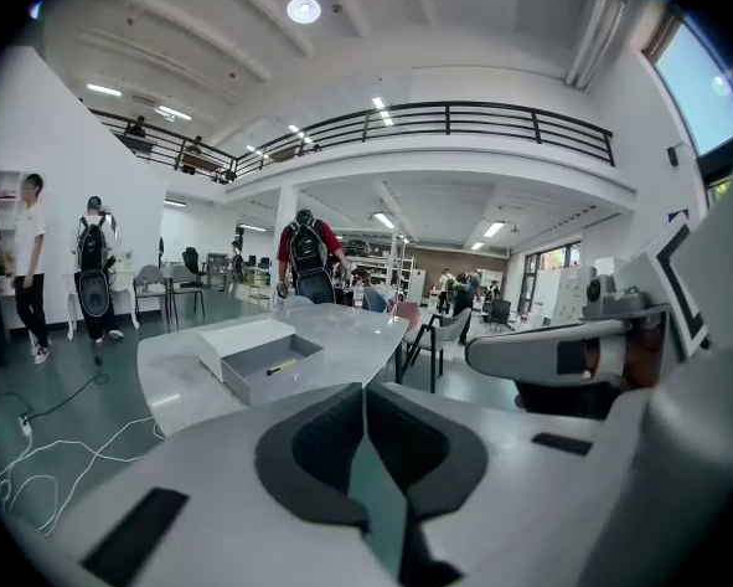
| pixel of the box | 259,361 |
